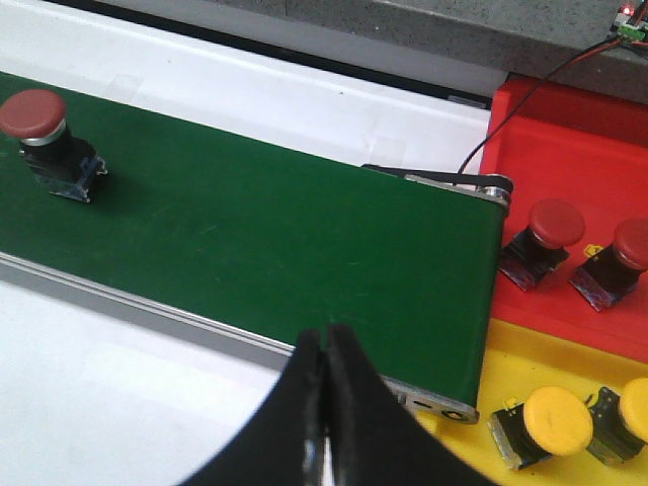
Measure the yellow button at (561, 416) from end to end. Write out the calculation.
Actual size ≈ 3.6 cm
Edges: (537, 444), (577, 398)
Size in the image = √((577 − 537)² + (444 − 398)²) = 61 px
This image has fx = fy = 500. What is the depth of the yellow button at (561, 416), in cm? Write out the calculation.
Distance from the camera = focal length × actual size / size in the image = 500 × 3.6 / 61 = 29.5 cm
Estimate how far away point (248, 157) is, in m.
0.379
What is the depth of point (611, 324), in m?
0.385
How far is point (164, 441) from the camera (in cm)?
34.2
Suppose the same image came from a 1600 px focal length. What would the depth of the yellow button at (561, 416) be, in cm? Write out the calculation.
Distance from the camera = focal length × actual size / size in the image = 1600 × 3.6 / 61 = 94.4 cm
